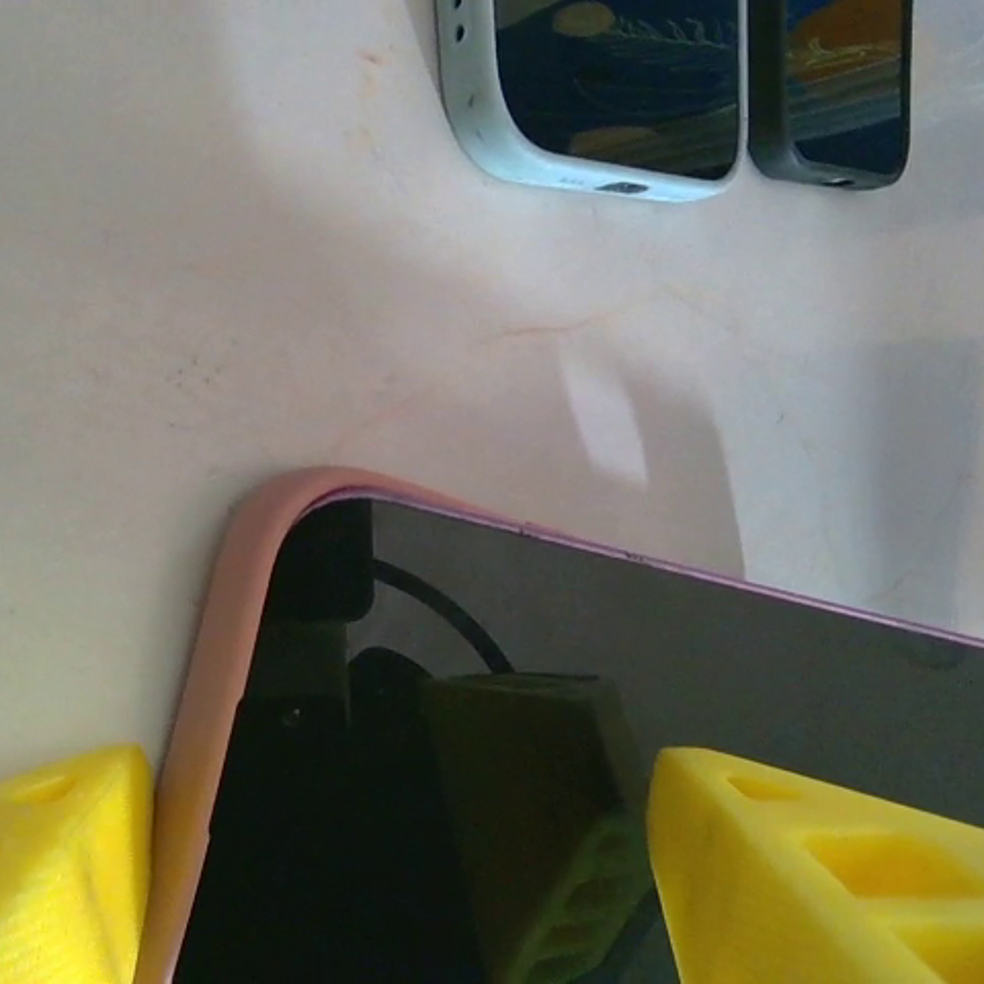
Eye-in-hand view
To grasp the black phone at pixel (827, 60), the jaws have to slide right.
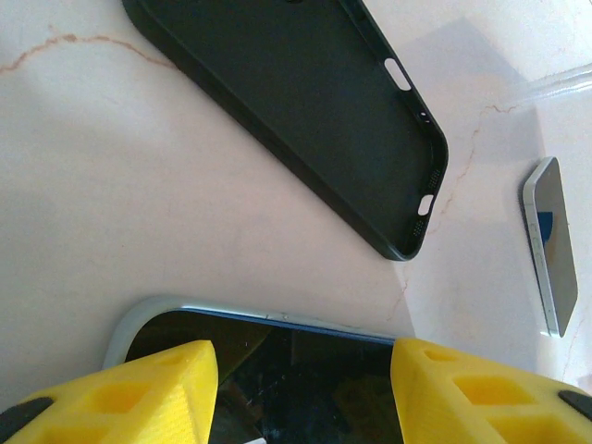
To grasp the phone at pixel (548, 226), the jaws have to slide right.
